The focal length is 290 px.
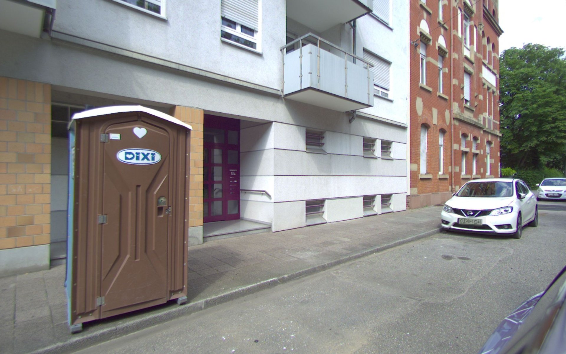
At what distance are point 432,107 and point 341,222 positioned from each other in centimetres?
900

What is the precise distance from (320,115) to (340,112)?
992 millimetres

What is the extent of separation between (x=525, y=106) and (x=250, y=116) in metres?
38.0

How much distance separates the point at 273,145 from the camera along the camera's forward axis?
25.3ft

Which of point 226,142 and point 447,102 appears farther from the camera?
point 447,102

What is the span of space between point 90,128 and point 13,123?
254 centimetres

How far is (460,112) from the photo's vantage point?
652 inches

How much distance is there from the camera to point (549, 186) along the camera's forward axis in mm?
18773

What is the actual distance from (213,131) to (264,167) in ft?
10.1

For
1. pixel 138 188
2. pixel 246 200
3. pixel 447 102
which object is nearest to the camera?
pixel 138 188

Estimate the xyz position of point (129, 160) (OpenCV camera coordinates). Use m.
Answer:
(-1.57, -0.13, 3.08)

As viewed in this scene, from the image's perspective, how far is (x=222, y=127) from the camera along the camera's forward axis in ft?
27.6

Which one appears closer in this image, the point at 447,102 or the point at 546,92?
the point at 447,102

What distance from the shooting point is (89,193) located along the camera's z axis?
9.45 ft

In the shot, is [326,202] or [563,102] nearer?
[326,202]

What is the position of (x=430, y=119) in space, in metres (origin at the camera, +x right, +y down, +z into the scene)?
(7.34, -2.54, 14.16)

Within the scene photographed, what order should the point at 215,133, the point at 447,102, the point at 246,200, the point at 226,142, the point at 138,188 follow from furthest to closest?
the point at 447,102 → the point at 215,133 → the point at 226,142 → the point at 246,200 → the point at 138,188

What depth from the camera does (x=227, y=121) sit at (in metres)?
8.52

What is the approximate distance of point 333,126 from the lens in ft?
30.5

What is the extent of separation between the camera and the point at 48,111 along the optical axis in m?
4.59

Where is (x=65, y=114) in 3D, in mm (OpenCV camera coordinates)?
(-4278, -1145, 5858)

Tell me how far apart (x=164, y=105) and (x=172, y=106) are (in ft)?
0.54

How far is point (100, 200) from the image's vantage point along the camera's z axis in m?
2.92
